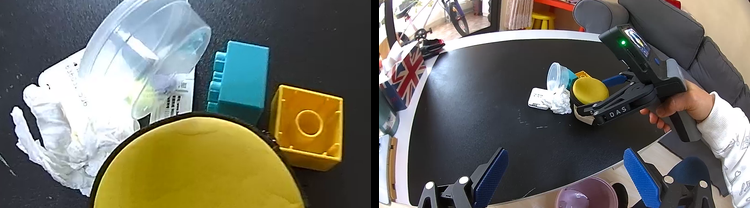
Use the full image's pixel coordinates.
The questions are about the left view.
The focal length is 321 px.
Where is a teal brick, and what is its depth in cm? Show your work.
Pixel: (238, 82)
Edge pixels: (211, 76), (267, 87)
Apparent size = sqrt((267 - 211)**2 + (87 - 76)**2) = 57 px
Physical size ~ 2.4 cm
Distance from the camera = focal length * physical size / apparent size = 321 * 2.4 / 57 = 13.5 cm
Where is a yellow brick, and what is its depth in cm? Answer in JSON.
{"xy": [309, 127], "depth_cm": 13.6}
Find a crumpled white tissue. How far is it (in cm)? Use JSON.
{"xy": [60, 133], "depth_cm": 11.7}
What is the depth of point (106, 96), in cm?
11.7
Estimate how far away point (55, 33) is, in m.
0.179
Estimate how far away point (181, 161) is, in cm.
10.4
